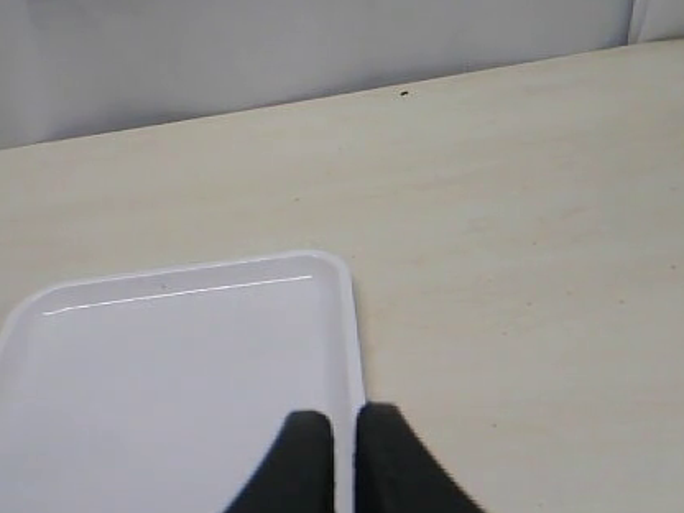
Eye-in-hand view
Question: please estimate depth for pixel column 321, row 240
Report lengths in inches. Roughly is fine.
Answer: About 19 in.

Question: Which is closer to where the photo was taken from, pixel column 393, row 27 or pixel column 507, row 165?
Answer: It looks like pixel column 507, row 165 is nearer.

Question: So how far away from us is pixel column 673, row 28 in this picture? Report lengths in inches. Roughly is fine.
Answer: Depth: 26 in.

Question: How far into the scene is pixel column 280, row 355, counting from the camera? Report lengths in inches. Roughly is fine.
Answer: About 16 in from the camera.

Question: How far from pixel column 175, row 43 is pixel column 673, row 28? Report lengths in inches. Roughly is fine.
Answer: Looks like 15 in.

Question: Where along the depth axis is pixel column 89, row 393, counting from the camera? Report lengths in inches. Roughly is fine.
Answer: 16 in or so.

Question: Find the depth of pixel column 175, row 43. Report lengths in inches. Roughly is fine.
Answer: It's 25 in away.

